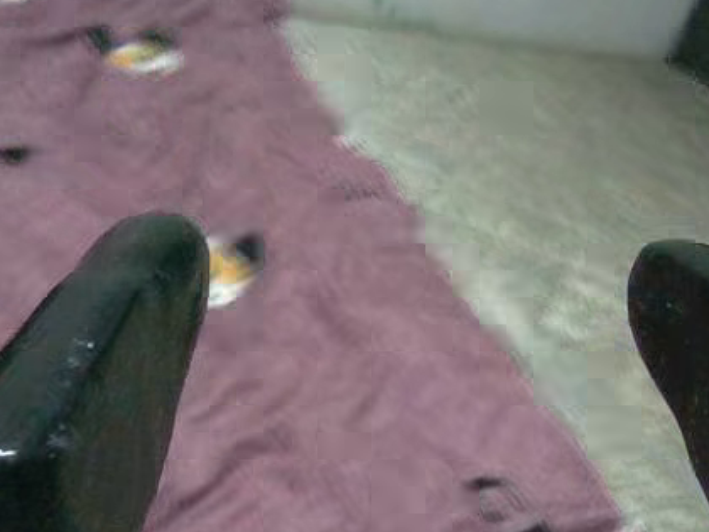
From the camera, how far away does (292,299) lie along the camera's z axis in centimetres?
63.2

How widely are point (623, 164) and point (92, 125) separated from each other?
0.835m

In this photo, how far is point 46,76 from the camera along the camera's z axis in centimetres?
83.2

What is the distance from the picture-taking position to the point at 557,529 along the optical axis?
0.488m

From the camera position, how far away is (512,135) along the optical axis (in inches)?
43.62

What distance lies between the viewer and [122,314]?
2.86 inches

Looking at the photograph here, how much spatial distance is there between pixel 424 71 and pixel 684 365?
1.228m

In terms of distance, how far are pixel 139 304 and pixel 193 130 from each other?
2.573 ft

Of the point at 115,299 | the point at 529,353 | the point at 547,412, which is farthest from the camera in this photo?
the point at 529,353

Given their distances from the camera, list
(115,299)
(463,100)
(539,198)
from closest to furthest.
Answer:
1. (115,299)
2. (539,198)
3. (463,100)

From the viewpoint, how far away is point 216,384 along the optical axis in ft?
1.749

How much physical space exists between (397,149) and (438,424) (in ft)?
1.666

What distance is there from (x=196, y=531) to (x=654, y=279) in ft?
1.366

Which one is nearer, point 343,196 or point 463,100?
point 343,196

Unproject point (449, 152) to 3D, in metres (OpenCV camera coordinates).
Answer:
(0.139, -0.168, 1.001)

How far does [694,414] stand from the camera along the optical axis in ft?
0.282

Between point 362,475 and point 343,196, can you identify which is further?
point 343,196

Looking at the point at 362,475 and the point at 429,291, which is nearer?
the point at 362,475

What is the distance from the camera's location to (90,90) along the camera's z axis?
83.8 cm

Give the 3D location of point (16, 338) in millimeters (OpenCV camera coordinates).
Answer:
(-34, 7, 70)

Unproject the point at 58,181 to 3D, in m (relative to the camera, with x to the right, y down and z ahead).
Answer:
(-0.300, -0.086, 0.695)

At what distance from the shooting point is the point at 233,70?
0.984 metres

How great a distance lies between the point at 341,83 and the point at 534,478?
765 millimetres
